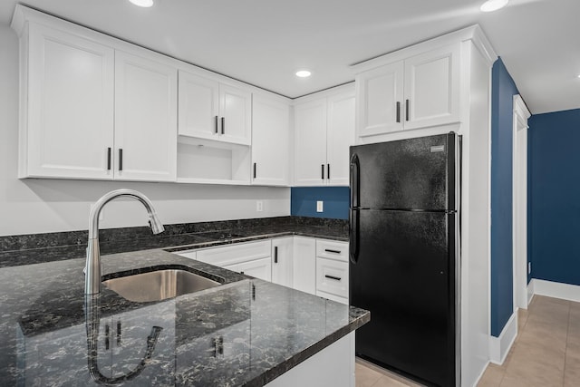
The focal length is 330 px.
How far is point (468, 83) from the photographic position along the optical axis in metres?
2.05

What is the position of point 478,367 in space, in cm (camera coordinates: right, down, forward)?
(126, 117, 221)

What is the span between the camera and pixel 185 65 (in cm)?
261

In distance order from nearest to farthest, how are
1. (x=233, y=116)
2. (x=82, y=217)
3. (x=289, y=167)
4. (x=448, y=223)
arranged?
1. (x=448, y=223)
2. (x=82, y=217)
3. (x=233, y=116)
4. (x=289, y=167)

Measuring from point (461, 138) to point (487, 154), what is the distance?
0.50m

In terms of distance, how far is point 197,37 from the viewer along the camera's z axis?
221cm

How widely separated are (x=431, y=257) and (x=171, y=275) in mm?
1496

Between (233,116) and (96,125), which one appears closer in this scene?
(96,125)

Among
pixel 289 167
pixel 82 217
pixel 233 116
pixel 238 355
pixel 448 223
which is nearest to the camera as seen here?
pixel 238 355

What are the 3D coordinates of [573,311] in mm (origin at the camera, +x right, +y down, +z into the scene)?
(3008, 1251, 3492)

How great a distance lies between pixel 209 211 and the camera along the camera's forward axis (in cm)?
316

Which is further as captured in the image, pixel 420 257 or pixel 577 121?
pixel 577 121

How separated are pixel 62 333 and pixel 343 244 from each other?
86.1 inches

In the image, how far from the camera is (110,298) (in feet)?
3.42

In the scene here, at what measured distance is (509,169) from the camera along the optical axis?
9.50ft

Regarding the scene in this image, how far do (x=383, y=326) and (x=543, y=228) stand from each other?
10.0ft

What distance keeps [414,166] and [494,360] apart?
64.7 inches

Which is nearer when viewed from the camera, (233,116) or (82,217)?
(82,217)

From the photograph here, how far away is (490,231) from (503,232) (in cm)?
38

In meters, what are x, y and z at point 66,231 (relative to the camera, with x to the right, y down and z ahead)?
(-1.54, 0.26, 2.27)

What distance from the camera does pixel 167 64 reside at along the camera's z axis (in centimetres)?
250

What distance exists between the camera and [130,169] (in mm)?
2295

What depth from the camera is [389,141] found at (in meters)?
2.21
